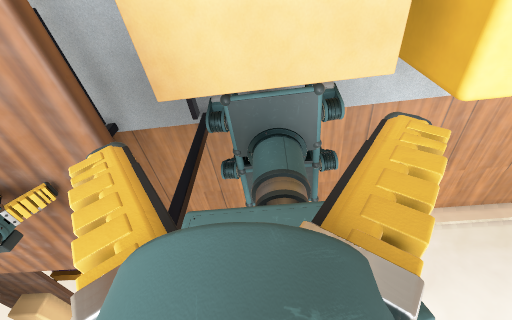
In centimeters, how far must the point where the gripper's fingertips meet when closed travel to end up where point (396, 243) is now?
7.2

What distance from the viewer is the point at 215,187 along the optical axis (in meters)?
1.642

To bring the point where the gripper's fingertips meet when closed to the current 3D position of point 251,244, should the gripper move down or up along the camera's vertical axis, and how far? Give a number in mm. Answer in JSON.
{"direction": "down", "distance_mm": 18}

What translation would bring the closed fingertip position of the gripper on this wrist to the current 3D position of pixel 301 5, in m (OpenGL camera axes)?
(0.087, 0.287, -0.336)

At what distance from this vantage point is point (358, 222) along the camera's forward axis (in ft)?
0.206

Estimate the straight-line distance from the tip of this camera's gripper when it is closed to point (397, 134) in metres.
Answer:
0.061

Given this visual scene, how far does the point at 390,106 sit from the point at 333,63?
0.895 m

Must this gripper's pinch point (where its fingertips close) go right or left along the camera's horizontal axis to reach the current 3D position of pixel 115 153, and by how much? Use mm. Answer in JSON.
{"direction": "left", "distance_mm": 59}

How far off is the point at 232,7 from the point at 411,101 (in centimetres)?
113.2

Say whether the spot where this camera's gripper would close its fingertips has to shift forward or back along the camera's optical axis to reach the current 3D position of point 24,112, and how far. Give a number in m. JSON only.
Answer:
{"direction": "forward", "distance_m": 0.261}

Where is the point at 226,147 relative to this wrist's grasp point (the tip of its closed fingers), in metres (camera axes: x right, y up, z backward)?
(-0.172, 0.070, -1.305)

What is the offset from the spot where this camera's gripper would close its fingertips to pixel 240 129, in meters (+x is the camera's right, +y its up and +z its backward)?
(-0.047, 0.092, -0.635)

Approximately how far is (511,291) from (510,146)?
0.810 metres

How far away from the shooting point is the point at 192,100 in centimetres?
106.9

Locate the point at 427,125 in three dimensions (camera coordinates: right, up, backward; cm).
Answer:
(6.4, 1.3, -9.0)

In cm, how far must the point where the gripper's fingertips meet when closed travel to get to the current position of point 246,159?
83.8

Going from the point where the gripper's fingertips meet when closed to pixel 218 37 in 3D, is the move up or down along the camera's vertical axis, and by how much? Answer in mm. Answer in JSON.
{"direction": "up", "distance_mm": 245}

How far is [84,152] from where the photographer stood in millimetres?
430

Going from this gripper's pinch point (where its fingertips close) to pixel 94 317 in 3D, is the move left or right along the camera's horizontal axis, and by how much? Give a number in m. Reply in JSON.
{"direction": "left", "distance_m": 0.033}

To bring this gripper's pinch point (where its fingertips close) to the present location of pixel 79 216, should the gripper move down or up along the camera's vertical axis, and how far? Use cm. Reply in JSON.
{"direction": "down", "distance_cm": 2.1}
